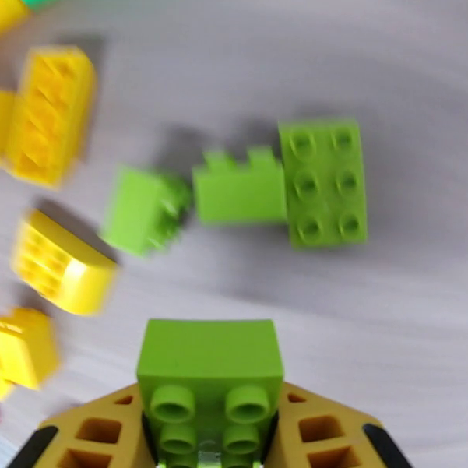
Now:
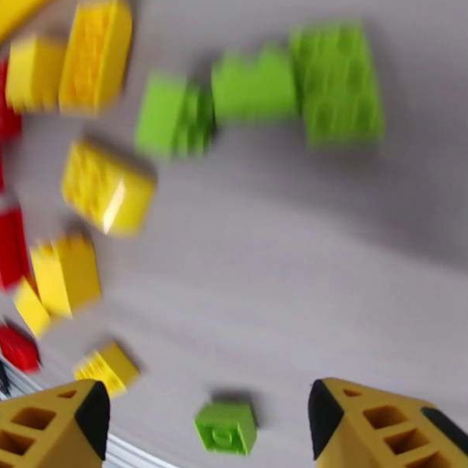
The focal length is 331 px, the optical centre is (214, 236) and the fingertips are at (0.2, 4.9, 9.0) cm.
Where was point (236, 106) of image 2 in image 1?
[221, 215]
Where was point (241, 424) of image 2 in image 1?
out of view
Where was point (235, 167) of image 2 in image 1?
[208, 259]
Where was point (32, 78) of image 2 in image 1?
out of view
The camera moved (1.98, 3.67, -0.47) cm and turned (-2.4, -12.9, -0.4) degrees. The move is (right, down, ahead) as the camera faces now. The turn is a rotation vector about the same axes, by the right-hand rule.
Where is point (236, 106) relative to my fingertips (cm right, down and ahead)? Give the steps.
Match in image 1: (221, 215)
Lens distortion: too large to triangulate
Depth by eye ≈ 11.5 cm
Right of the camera ≈ 0.8 cm
Down from the camera ≈ -4.8 cm
Offset = (right, down, depth) - fingertips = (0.8, -4.8, 11.5) - (0.2, 4.9, 9.0) = (0.6, -9.7, 2.5) cm
Would the fingertips close on that exact spot? no
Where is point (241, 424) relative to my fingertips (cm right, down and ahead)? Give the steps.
Match in image 1: out of view, so can't triangulate
Depth by eye ≈ 16.3 cm
Right of the camera ≈ 1.5 cm
Down from the camera ≈ 10.6 cm
Offset = (right, down, depth) - fingertips = (1.5, 10.6, 16.3) - (0.2, 4.9, 9.0) = (1.3, 5.7, 7.3) cm
Would the fingertips close on that exact spot? no
